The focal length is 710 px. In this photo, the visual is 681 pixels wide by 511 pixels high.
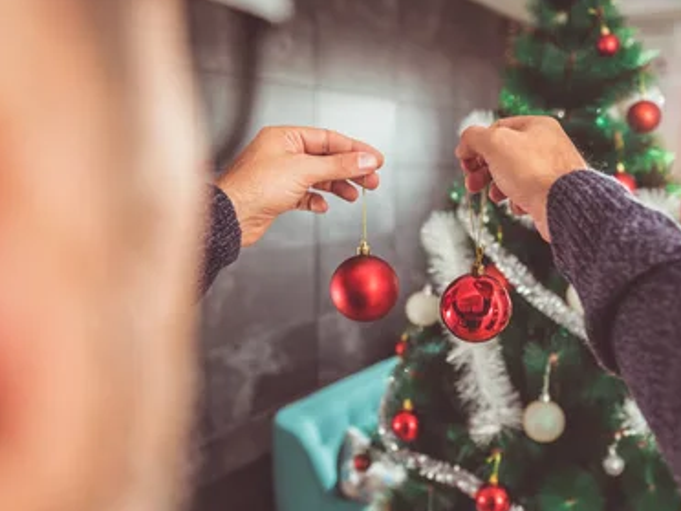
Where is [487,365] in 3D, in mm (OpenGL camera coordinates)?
(250, -186, -1192)

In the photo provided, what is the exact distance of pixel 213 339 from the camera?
1.92 metres

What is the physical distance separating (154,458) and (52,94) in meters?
1.42

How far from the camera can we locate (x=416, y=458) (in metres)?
1.29

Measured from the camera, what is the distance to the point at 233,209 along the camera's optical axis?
66 cm

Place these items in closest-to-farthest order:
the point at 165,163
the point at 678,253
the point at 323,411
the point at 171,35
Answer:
the point at 678,253 → the point at 165,163 → the point at 171,35 → the point at 323,411

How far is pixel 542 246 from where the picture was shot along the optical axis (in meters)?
1.21

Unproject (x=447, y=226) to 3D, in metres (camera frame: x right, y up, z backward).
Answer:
(0.19, 0.05, -1.23)

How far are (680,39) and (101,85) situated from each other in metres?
3.91

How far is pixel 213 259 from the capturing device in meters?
0.66

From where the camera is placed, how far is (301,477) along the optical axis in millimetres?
2050

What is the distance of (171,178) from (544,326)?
70 centimetres

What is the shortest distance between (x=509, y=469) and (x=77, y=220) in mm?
909

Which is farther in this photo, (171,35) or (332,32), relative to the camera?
(332,32)

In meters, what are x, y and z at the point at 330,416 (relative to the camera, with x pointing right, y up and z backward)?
(-0.03, -0.49, -2.16)

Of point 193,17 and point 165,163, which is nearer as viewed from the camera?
point 165,163

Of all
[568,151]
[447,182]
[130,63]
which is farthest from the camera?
[447,182]

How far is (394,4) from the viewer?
2736 mm

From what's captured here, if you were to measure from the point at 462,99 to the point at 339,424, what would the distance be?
1.73 m

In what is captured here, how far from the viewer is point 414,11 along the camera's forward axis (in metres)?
2.87

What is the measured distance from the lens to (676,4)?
3.50 meters

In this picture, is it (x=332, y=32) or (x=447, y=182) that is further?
(x=447, y=182)

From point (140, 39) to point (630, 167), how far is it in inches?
38.6
